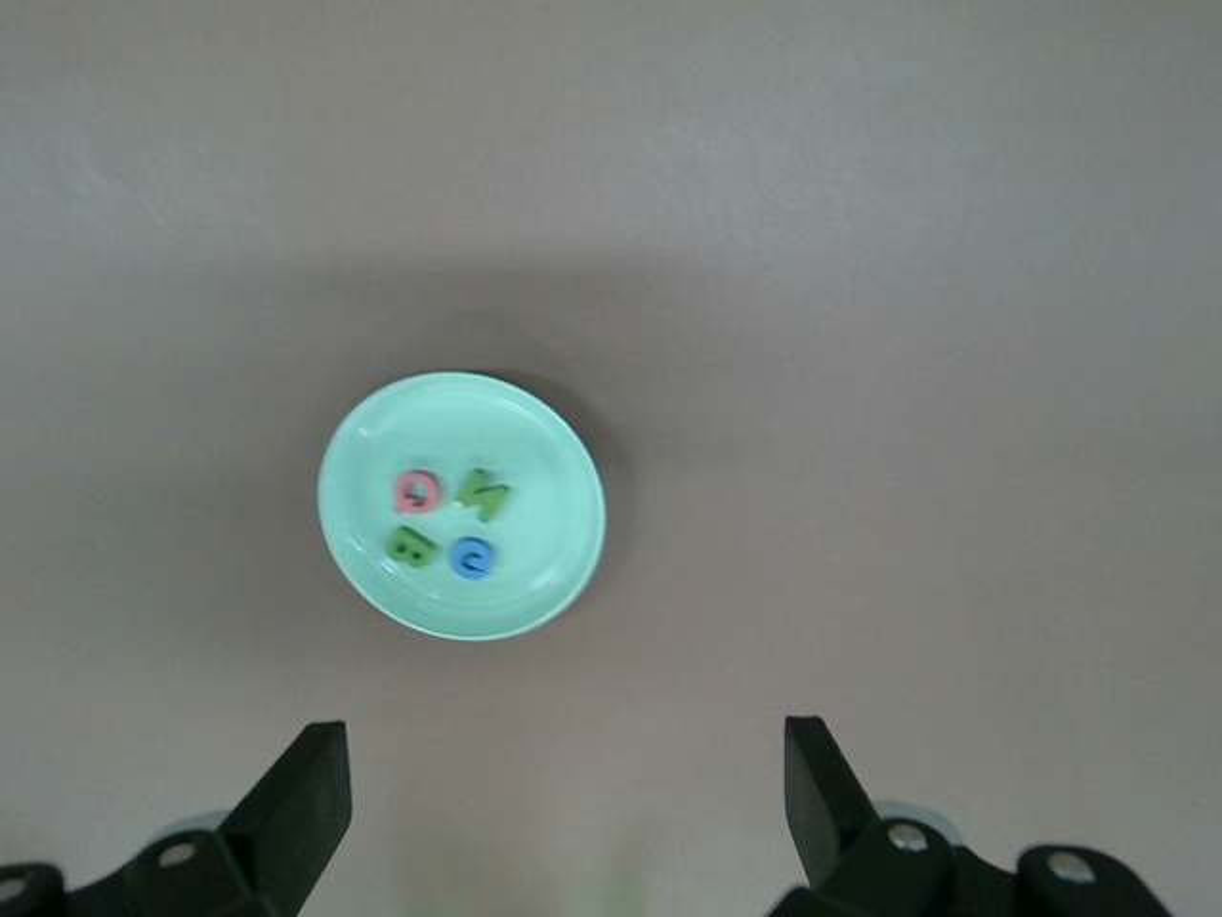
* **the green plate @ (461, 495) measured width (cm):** 19.7
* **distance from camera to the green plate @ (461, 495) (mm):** 526
